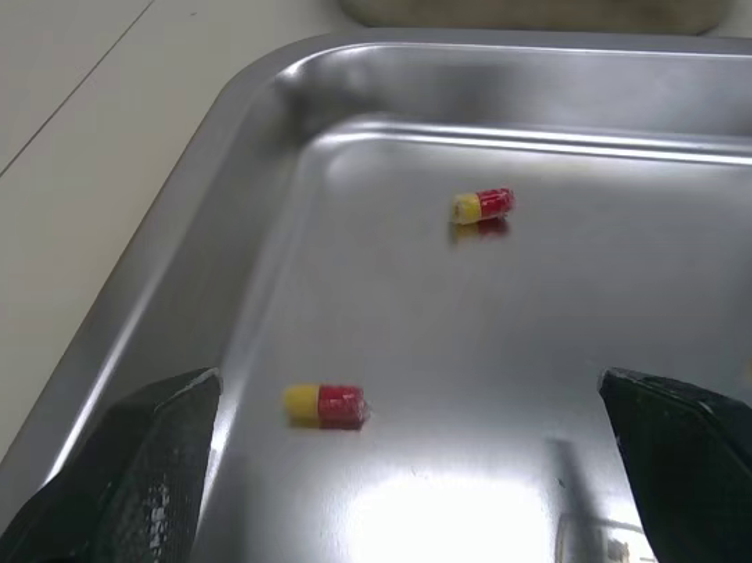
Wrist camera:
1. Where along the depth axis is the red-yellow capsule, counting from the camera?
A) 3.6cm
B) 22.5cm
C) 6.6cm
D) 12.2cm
D
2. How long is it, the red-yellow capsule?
1.9cm.
